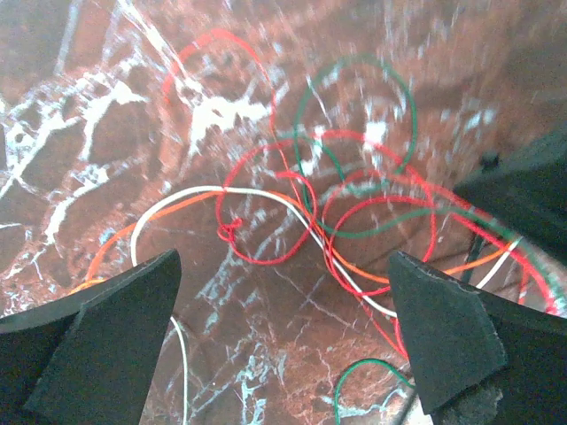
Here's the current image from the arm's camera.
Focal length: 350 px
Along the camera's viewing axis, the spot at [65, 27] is 350 mm out.
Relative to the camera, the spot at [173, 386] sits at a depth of 250 mm.
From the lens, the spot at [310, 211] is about 238 mm away.
